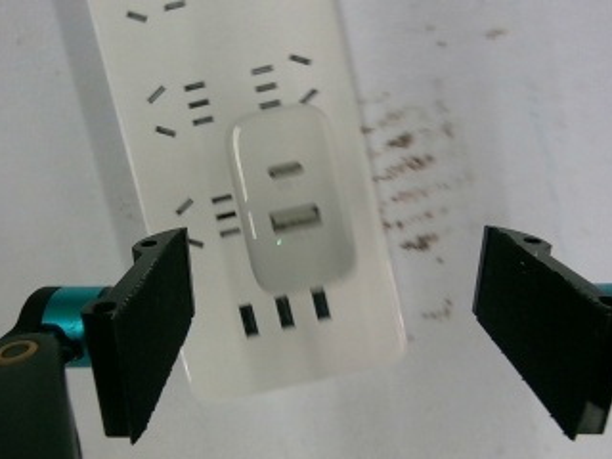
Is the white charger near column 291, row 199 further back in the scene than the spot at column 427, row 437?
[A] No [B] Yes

[A] No

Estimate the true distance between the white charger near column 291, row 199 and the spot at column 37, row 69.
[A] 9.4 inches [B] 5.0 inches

[B] 5.0 inches

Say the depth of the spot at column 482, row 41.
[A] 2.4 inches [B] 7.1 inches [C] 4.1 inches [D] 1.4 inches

[B] 7.1 inches

